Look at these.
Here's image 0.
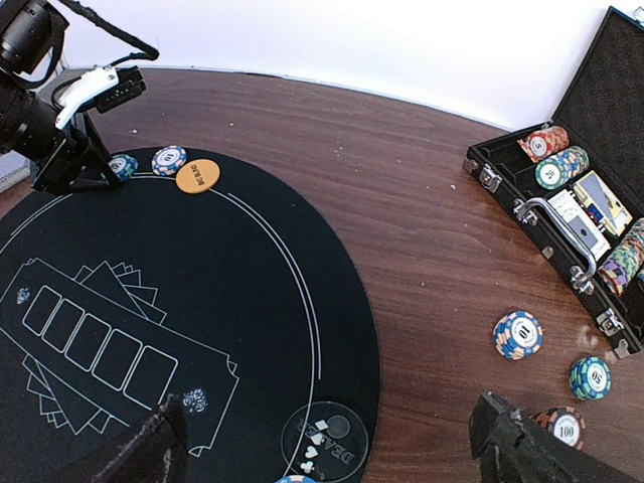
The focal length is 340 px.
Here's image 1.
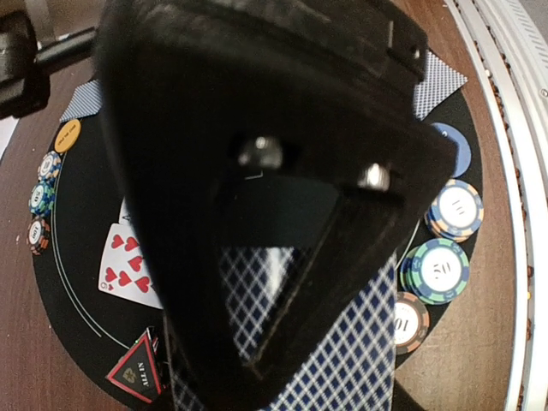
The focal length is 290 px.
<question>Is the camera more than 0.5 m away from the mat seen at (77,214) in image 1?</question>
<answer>No</answer>
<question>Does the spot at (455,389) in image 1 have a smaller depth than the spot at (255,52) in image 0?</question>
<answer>Yes</answer>
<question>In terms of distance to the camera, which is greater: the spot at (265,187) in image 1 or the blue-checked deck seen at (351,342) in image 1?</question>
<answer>The spot at (265,187) in image 1</answer>
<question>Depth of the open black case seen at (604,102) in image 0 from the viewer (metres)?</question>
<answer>0.336 m</answer>
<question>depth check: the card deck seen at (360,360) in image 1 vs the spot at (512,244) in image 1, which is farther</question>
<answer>The spot at (512,244) in image 1</answer>
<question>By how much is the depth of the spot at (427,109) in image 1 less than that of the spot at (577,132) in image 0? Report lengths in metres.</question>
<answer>0.190 m</answer>
